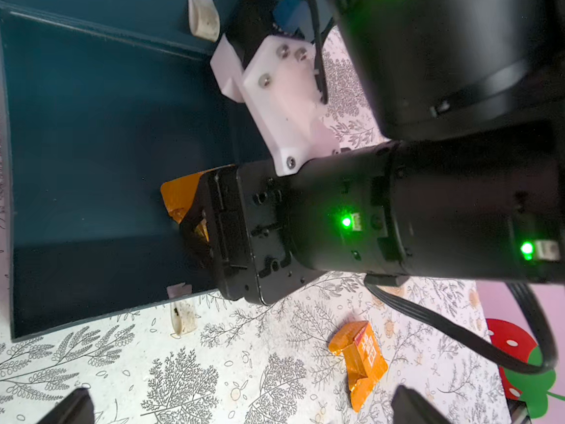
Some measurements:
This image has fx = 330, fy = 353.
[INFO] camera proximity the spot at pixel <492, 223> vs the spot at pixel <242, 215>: the spot at pixel <492, 223>
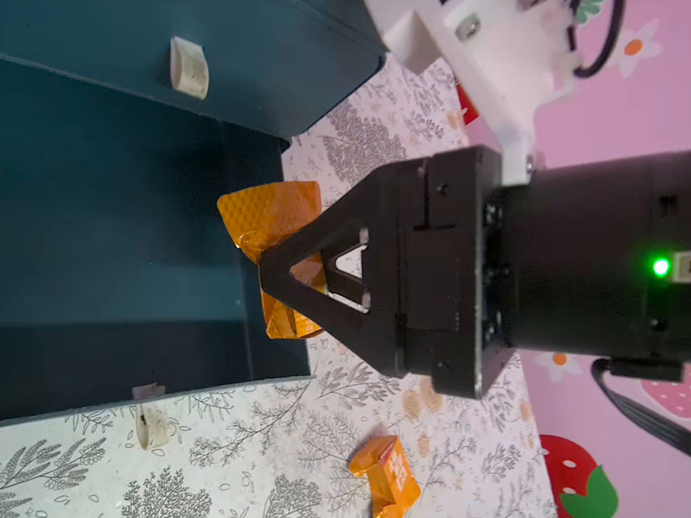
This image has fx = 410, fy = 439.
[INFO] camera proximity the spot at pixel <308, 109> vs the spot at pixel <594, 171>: the spot at pixel <594, 171>
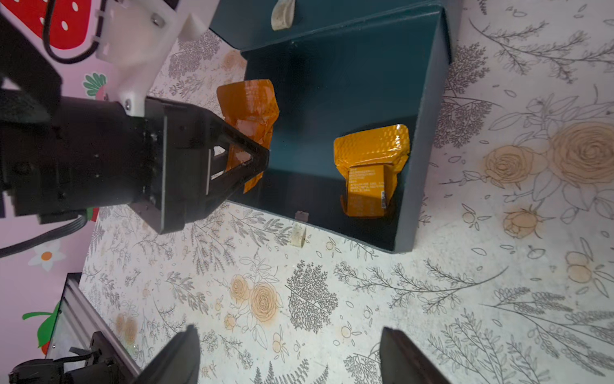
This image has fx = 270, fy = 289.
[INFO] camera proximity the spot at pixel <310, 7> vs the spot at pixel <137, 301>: the spot at pixel <310, 7>
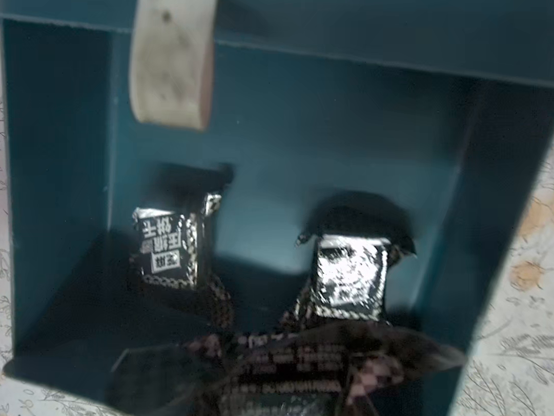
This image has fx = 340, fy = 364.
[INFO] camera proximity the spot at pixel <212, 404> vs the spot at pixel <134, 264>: the spot at pixel <212, 404>
